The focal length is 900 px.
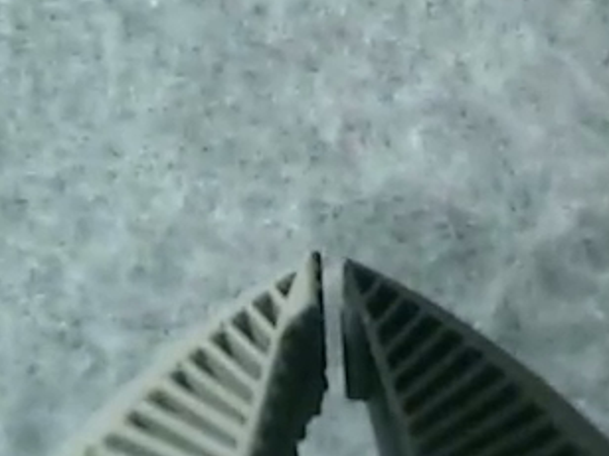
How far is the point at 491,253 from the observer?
16.2cm

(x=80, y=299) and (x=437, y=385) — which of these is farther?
(x=80, y=299)

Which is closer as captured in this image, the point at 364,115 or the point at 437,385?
the point at 437,385

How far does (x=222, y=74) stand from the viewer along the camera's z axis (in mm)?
167

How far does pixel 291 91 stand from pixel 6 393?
7.6 centimetres

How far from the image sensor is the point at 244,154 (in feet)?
0.548

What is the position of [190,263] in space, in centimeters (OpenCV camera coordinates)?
(-2.1, 0.6, 17.0)

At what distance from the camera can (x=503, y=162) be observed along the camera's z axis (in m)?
0.161

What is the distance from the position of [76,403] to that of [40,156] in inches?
1.81

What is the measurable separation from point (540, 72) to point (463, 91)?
0.57 inches

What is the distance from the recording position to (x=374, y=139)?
0.164m

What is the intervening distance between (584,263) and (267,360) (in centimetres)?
7.5

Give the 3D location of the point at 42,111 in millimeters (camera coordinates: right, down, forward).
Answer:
(-48, -22, 170)

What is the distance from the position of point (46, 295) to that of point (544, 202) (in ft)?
0.305

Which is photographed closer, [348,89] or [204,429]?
[204,429]

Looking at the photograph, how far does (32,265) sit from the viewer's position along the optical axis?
17.3 cm

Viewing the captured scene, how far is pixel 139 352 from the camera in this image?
0.171 m

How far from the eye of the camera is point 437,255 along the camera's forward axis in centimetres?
16.3

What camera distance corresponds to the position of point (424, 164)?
163 millimetres

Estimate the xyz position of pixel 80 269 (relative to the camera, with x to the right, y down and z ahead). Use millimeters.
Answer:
(-41, 7, 172)
